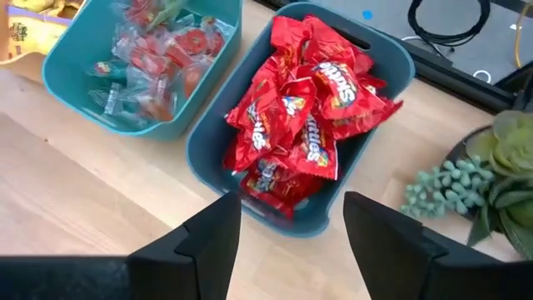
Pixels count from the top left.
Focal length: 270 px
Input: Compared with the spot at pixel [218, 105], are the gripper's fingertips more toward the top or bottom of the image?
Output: Bottom
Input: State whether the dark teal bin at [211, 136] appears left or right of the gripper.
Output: Left
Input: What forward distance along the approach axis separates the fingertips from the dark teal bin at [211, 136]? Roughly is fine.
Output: 0.15 m
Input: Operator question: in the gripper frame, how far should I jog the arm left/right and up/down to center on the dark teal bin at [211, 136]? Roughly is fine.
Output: 0.06 m to the left, 0.02 m down
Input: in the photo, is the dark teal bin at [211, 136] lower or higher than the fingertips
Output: Higher
